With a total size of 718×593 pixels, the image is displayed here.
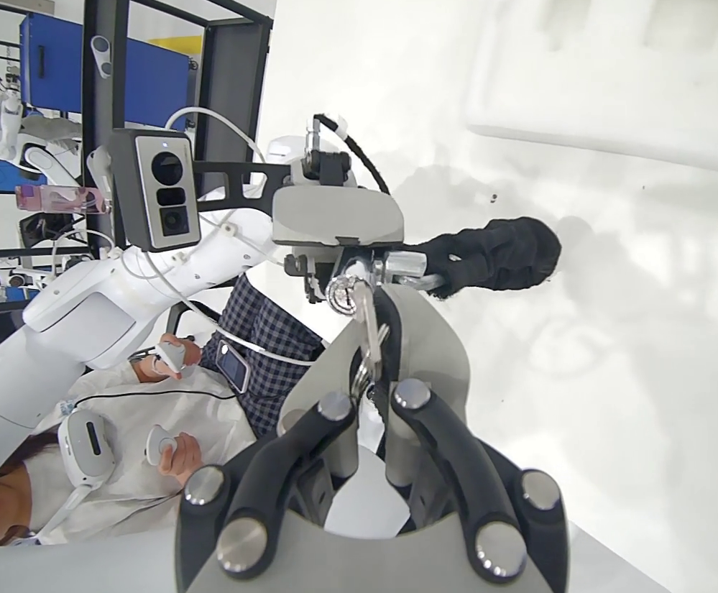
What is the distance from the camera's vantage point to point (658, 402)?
28.1 cm

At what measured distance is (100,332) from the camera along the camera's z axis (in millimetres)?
406

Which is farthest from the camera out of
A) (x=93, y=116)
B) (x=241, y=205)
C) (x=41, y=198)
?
(x=93, y=116)

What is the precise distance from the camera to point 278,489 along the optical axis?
65 mm

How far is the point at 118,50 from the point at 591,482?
115.6 cm

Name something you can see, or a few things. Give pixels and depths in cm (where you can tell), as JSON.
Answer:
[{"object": "foam tray", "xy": [583, 136], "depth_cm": 27.5}, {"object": "lock", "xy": [494, 256]}, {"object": "table", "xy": [654, 376], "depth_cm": 28.2}, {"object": "key", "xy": [369, 324]}]

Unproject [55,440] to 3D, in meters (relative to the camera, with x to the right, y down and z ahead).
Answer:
(-0.623, 0.294, 0.702)

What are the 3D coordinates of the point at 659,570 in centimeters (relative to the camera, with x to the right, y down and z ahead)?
(30.1, 27.6, 28.5)

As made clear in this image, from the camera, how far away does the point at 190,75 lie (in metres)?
1.857

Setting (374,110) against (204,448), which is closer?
(374,110)

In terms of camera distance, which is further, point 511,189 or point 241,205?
point 511,189

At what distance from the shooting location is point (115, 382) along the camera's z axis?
0.854 meters

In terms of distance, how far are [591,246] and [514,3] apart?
0.783ft

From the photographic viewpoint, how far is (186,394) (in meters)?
0.845

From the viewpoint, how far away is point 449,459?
0.068 meters

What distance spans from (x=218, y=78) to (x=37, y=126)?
1873 millimetres

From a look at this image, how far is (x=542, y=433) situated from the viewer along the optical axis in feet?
1.172

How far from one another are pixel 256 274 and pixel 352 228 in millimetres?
591
